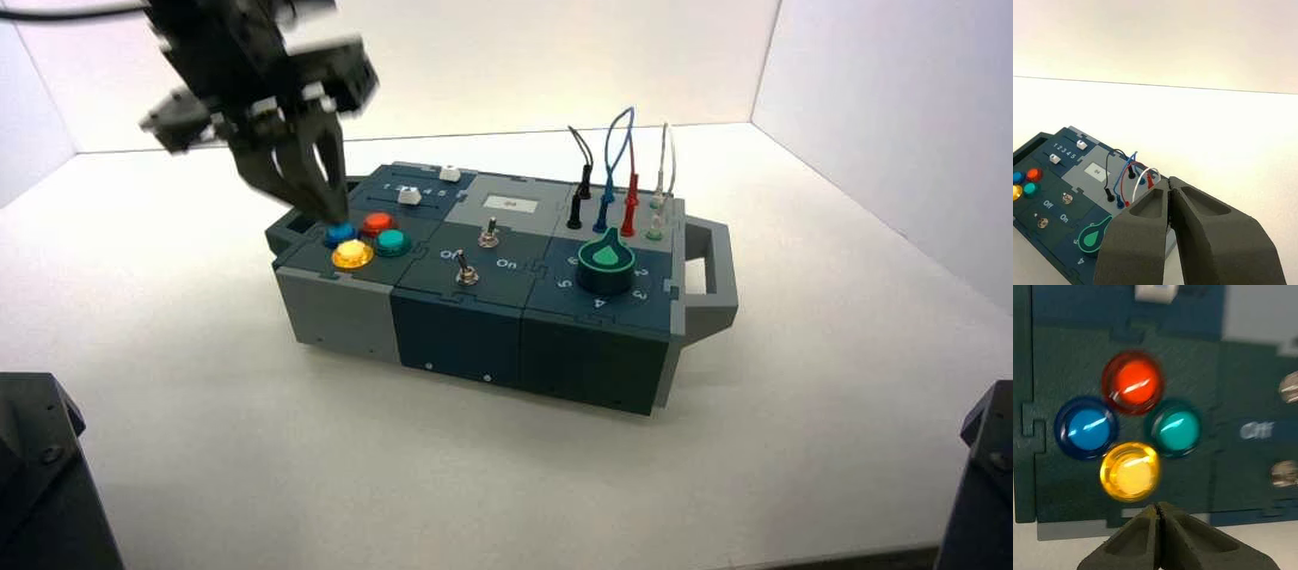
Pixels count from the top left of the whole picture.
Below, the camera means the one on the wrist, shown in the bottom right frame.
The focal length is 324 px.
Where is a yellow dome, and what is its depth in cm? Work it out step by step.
Location: (1131, 470)
Opposite edges: (1099, 471), (1160, 471)
Apparent size = 1160 - 1099 = 61 px
Physical size ≈ 3.3 cm
Depth = focal length * physical size / apparent size = 324 * 3.3 / 61 = 17.5 cm
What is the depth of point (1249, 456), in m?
0.195
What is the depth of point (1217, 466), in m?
0.191
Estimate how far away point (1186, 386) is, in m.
0.176
